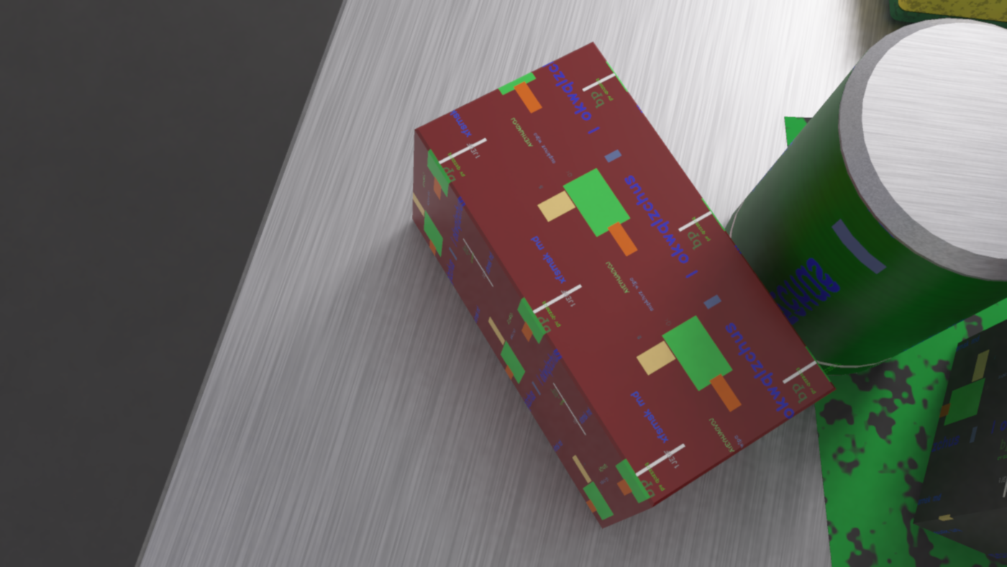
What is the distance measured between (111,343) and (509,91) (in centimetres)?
92.7

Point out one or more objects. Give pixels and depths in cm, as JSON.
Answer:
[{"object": "can", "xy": [890, 198], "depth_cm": 23.9}]

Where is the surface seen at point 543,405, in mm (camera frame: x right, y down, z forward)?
(12, 38, 304)

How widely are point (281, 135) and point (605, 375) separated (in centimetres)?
100.0

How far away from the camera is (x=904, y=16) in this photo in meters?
0.386

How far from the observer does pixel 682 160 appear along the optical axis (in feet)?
1.184

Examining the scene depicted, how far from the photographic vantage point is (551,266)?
0.269m

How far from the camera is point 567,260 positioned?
0.270 meters

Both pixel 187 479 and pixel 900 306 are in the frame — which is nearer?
pixel 900 306

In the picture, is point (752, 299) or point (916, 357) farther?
point (916, 357)

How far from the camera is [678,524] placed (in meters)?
0.319

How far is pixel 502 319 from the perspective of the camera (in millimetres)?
296

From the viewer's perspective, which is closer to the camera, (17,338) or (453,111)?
(453,111)

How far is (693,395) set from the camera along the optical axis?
0.261 metres

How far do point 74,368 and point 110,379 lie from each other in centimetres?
4.1

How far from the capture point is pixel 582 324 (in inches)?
10.41

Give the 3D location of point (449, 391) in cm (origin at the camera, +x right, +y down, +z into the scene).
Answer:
(-1.8, 3.6, 32.5)

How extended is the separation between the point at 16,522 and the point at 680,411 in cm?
97.0
